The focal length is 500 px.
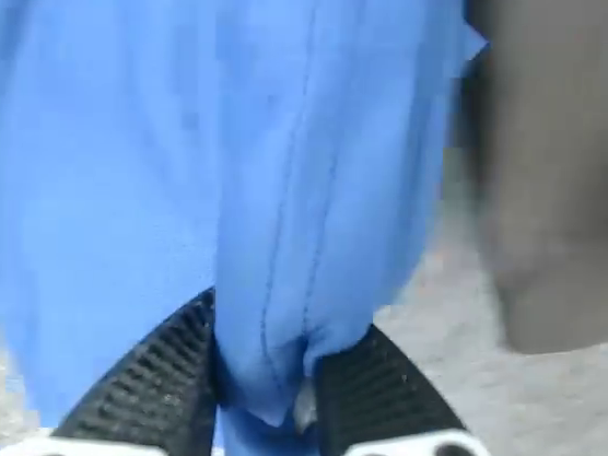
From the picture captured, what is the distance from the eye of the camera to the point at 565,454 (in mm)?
209

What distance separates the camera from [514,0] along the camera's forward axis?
0.12 metres

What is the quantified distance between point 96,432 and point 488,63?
12.5 centimetres

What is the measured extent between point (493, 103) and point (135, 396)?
11.4 centimetres

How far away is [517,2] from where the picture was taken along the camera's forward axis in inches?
4.95

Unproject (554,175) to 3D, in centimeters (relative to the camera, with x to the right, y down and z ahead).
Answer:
(7.1, -1.5, 14.2)

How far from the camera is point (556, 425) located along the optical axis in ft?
0.66

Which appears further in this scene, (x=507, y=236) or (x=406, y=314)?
(x=406, y=314)

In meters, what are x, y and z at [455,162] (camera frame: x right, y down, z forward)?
(0.046, -0.020, 0.151)

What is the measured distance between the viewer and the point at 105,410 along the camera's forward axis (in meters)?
0.09

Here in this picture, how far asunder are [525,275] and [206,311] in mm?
93

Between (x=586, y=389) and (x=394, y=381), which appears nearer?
(x=394, y=381)

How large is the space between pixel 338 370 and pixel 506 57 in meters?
0.09

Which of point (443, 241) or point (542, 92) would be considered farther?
point (443, 241)

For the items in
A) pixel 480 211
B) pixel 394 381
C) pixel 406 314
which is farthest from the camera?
pixel 406 314

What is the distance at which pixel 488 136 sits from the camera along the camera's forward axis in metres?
0.14

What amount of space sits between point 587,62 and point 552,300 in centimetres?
6.7

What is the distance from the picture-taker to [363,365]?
0.10 meters

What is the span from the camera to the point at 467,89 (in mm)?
140

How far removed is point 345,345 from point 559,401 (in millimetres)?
132

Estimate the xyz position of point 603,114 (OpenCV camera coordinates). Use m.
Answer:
(0.084, -0.032, 0.141)

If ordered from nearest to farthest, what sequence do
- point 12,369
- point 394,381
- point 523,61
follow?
point 394,381 → point 523,61 → point 12,369

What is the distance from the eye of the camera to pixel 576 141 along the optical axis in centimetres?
14.2
